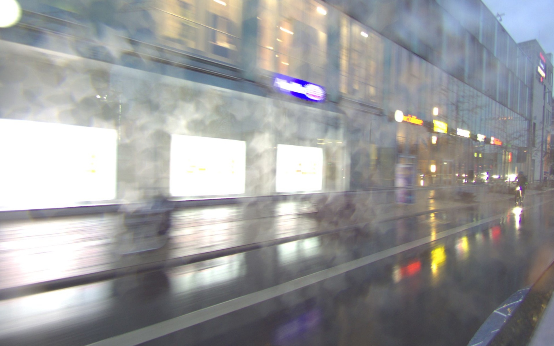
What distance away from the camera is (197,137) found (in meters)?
9.97

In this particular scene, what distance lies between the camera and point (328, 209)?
8378 millimetres

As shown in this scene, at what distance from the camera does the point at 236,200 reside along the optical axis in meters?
10.8

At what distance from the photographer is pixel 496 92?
31048 mm

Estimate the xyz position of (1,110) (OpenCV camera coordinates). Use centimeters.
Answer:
(-720, -150, 757)

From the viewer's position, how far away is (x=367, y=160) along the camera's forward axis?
16.2m

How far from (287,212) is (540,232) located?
6570 mm

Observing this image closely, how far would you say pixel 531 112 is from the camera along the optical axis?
41.9m

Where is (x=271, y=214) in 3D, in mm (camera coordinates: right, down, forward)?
(-55, 1336, 8764)

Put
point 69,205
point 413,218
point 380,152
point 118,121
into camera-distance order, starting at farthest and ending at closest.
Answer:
point 380,152 → point 413,218 → point 118,121 → point 69,205

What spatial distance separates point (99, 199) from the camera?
8.04 m

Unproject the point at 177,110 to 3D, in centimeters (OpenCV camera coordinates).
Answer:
(-349, -206, 1036)

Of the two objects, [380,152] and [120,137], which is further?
[380,152]

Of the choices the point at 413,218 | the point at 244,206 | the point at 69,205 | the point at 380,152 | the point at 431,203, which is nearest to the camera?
the point at 69,205

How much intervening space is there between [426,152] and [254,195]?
17.7 metres

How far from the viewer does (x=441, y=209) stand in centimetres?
1149

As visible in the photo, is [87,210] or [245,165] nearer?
[87,210]

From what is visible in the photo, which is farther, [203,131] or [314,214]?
[203,131]

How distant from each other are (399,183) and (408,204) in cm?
122

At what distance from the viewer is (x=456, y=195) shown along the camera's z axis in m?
15.2

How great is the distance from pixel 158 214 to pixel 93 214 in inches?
132

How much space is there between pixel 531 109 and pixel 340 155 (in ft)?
161

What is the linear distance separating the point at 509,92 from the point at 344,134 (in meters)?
37.1
